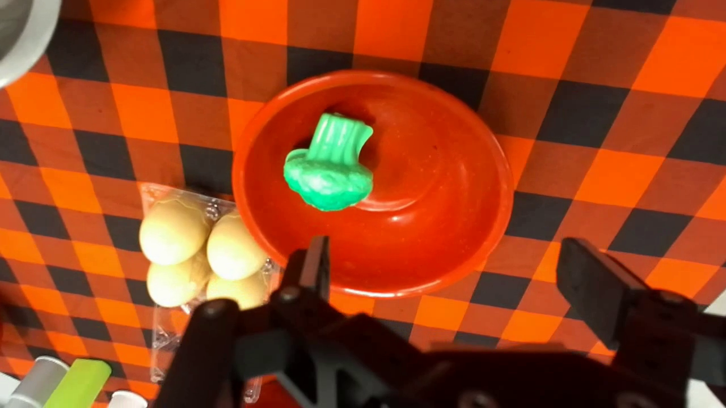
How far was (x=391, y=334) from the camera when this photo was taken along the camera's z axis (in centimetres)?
9.3

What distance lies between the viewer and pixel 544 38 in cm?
22.9

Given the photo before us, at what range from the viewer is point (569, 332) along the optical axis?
0.367m

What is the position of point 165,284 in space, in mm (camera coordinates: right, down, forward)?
(-142, 57, 300)

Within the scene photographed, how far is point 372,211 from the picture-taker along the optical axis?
0.997 ft

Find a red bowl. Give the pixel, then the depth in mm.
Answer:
(454, 250), 269 mm

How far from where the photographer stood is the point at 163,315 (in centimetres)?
38.1

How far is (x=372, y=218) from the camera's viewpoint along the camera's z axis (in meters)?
0.305

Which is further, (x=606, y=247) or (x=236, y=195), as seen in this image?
(x=606, y=247)

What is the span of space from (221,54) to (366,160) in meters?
0.113

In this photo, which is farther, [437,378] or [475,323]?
[475,323]

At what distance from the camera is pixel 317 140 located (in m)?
0.252

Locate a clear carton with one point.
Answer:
(176,232)

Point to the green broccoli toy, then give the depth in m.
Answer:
(329,170), 0.242 m

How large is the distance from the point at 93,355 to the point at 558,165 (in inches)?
21.07

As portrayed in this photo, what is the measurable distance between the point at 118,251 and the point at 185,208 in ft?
0.456

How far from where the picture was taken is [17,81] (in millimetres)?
286

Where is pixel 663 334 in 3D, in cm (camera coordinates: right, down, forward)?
(6.8, 2.9, 9.4)

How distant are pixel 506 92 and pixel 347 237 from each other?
14.4 cm

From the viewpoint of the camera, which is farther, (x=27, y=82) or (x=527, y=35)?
(x=27, y=82)
